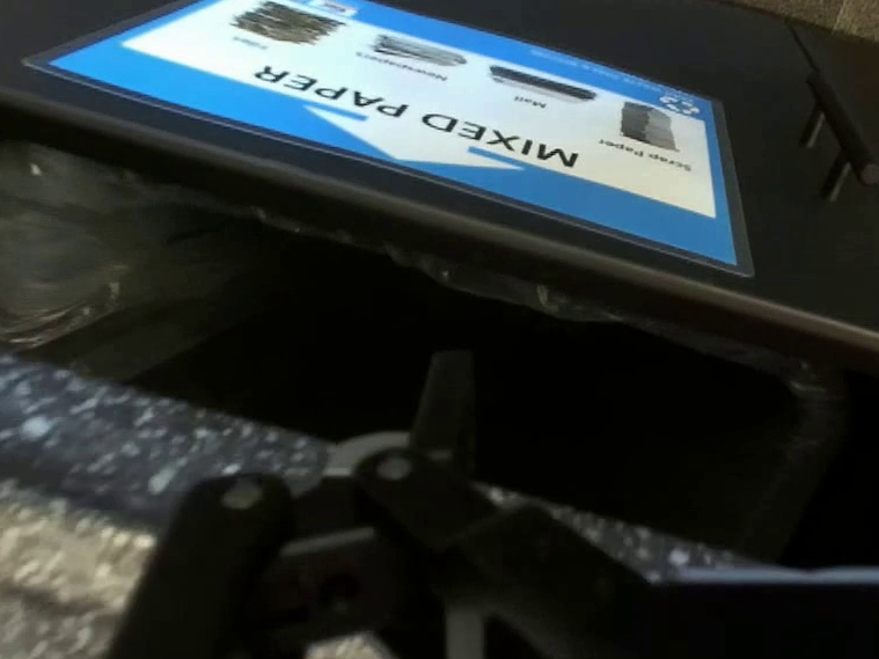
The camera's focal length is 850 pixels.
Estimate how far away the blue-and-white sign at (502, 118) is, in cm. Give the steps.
Physical span ≈ 28.6 cm
Edge pixels: (146, 17), (733, 185)
Span in the image = √((733 - 146)² + (185 - 17)²) = 611 px
Distance from the camera = focal length × physical span / span in the image = 850 × 28.6 / 611 = 39.8 cm
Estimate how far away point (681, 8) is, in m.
0.734
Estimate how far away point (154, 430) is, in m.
0.171
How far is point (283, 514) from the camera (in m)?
0.104
